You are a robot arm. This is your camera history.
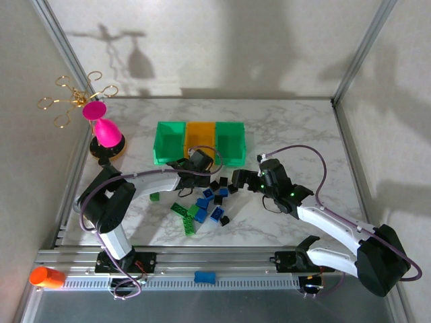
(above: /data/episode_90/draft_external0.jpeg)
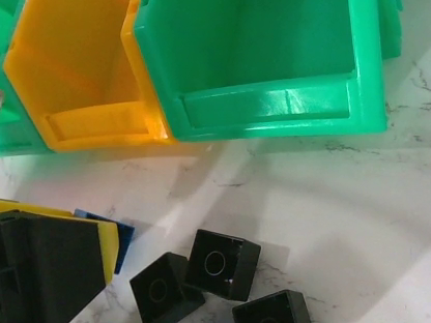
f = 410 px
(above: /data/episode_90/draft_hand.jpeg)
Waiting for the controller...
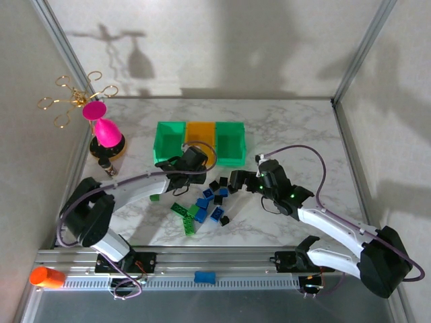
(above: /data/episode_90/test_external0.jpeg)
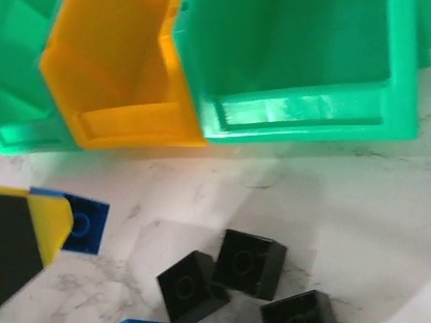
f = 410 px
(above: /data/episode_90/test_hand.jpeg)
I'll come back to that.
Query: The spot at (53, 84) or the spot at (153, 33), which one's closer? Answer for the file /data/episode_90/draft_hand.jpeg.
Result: The spot at (153, 33).
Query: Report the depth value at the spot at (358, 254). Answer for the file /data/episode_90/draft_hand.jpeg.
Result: Approx. 19.4 cm.
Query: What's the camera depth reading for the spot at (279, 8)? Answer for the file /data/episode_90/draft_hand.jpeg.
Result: Approx. 27.7 cm.
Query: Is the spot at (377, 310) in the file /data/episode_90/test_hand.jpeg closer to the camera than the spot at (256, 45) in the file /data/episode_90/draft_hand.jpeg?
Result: Yep.
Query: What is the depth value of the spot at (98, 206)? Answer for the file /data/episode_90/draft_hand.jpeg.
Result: Approx. 31.2 cm.
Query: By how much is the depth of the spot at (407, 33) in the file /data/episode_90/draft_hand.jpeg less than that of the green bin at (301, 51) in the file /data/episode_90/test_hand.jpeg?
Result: 5.2 cm.
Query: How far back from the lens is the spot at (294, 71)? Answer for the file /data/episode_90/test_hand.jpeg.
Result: Approx. 27.1 cm.
